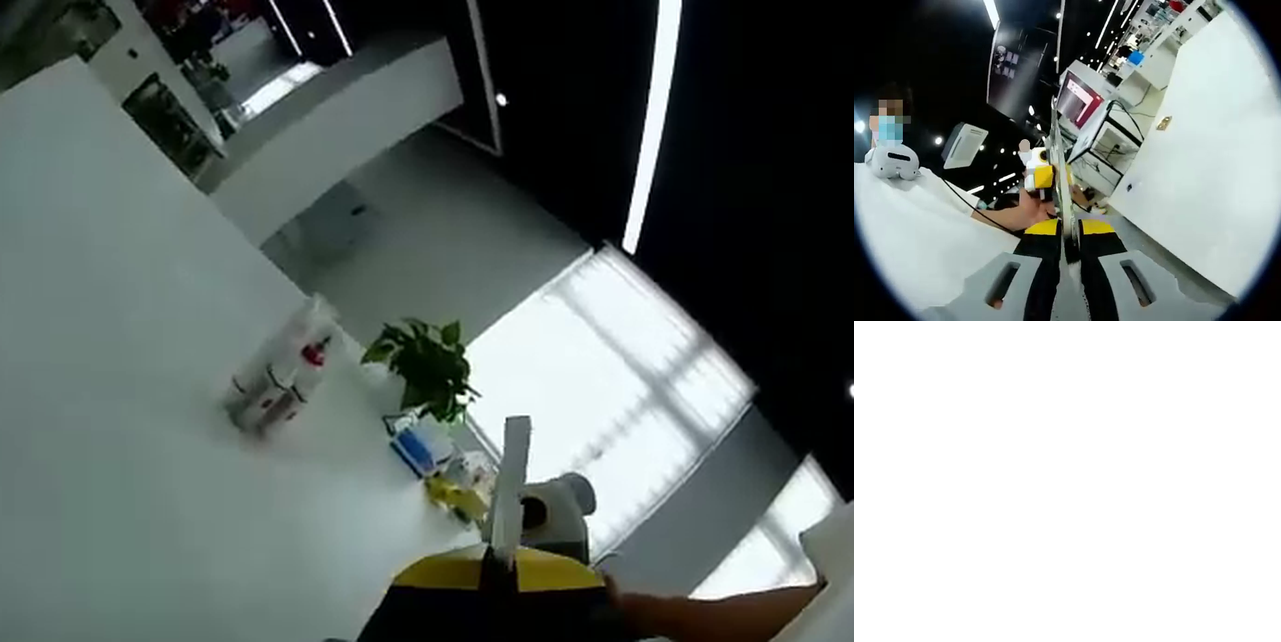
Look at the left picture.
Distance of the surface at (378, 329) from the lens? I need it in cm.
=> 308.1 cm
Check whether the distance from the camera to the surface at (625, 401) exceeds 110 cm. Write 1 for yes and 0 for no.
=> 1
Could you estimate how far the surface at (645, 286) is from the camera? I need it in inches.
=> 108.4 in
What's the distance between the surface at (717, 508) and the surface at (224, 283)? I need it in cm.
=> 296.0 cm
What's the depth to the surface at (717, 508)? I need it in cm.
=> 188.8 cm
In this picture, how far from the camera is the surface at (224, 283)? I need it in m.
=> 0.742 m
